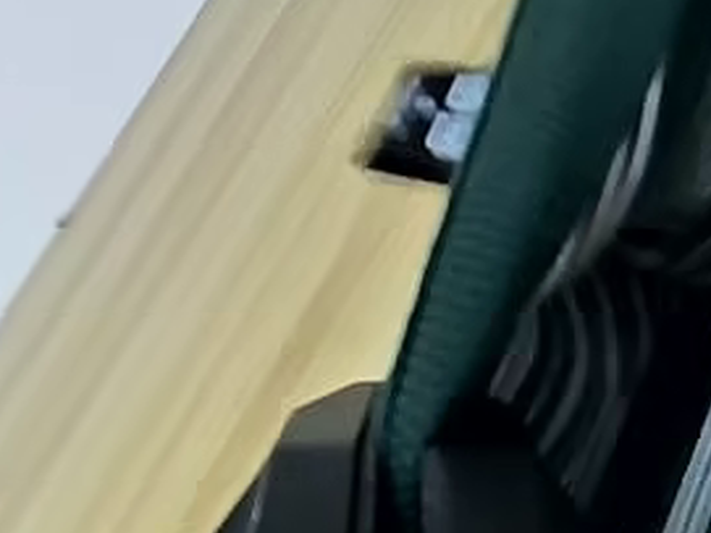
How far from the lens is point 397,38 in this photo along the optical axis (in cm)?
51.5

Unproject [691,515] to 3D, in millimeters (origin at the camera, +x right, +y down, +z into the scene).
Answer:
(80, 59, 183)

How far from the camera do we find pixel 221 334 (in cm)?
47.0

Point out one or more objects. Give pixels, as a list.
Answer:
- green hem (575, 85)

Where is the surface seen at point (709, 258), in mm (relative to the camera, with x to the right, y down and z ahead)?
(85, -2, 190)

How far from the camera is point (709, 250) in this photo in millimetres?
186

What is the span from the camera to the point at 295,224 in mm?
478

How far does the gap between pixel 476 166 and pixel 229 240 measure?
18.29 inches

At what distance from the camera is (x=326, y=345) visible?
388mm

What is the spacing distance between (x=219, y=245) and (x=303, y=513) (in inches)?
18.95

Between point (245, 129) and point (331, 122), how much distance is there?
0.12m

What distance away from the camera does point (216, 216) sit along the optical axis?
0.56 m

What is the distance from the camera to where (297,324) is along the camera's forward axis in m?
0.42

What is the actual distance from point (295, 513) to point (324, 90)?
50.7 centimetres

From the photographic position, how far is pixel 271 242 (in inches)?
19.08
